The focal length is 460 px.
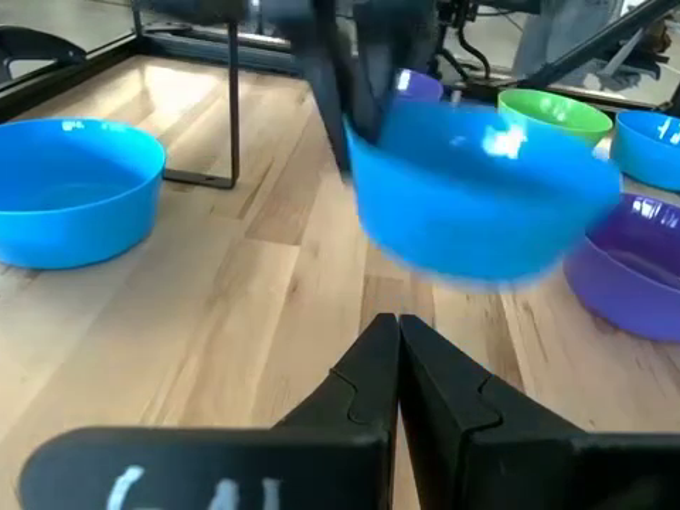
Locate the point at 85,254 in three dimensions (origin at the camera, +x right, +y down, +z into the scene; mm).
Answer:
(-140, 0, 259)

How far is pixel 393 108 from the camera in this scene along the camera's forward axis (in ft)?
0.728

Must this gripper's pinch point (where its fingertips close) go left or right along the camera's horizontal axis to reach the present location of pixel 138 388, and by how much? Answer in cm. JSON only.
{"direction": "left", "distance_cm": 10.4}

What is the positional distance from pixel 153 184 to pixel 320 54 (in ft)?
0.461

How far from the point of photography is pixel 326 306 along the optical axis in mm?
263

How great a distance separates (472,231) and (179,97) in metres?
0.438

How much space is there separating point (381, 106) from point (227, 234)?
0.498 feet

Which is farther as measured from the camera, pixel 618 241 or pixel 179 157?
pixel 179 157

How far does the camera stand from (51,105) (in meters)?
0.442

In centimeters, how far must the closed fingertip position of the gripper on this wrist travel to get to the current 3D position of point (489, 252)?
6.2

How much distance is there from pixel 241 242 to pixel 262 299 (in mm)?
56

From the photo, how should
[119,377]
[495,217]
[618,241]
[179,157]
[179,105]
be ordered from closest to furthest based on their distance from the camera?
[495,217] → [119,377] → [618,241] → [179,157] → [179,105]

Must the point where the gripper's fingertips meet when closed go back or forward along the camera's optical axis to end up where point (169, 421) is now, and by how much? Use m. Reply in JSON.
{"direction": "forward", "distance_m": 0.085}

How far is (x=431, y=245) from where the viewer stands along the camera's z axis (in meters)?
0.159

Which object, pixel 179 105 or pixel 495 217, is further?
pixel 179 105

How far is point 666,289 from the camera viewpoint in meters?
0.236

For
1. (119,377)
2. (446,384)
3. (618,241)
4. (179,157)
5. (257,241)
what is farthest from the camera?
(179,157)

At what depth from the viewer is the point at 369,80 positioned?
0.641 ft

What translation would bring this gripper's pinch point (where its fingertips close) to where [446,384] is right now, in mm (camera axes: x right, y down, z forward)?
(1, 0, -39)

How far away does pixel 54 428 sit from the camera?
186mm

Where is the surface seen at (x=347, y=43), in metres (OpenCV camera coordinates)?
(0.003, -0.088, 0.190)

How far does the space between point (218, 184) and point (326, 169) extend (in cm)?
9.5

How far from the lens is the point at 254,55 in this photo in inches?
23.81

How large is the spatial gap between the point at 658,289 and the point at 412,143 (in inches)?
6.12

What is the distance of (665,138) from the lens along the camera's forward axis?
503mm

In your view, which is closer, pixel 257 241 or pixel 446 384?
pixel 446 384

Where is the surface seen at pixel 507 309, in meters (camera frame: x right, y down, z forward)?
(0.104, 0.034, 0.278)
